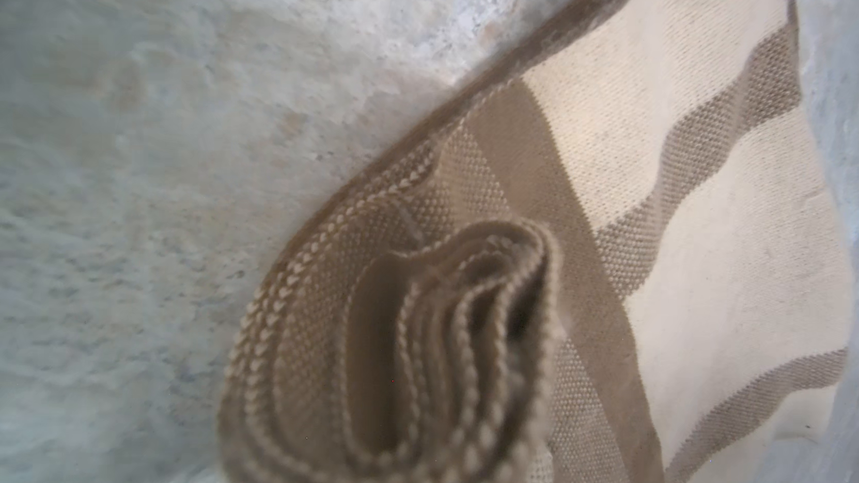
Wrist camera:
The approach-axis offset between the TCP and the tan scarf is 41 mm.
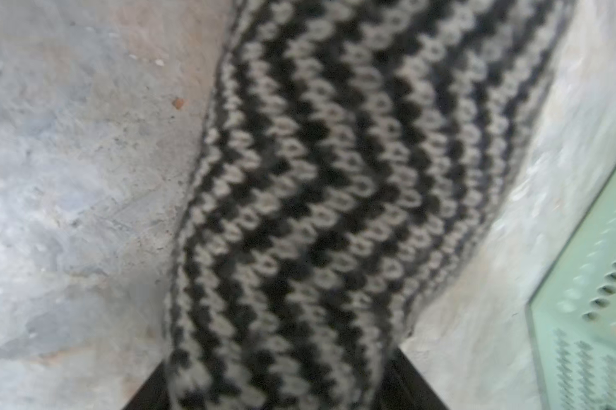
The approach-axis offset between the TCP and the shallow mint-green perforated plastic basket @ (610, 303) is 93 mm.
